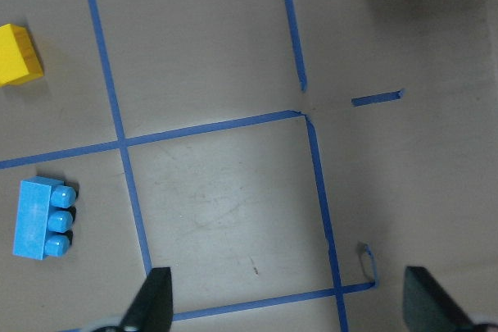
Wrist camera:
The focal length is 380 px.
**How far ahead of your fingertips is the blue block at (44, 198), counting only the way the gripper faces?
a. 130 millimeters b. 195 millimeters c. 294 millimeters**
c

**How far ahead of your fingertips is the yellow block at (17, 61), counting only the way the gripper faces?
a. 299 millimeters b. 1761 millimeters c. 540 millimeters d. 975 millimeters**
a

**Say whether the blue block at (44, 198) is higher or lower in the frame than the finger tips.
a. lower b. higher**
b

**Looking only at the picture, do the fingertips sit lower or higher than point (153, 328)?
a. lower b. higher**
b

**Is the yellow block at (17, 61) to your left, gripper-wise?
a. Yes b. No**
a

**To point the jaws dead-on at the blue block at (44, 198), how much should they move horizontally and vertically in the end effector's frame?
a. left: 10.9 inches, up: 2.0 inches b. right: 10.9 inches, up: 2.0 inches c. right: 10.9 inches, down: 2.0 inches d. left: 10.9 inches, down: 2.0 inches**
d

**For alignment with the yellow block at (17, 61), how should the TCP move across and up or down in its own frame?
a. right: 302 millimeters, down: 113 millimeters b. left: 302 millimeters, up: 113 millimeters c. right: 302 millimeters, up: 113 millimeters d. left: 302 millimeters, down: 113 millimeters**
b

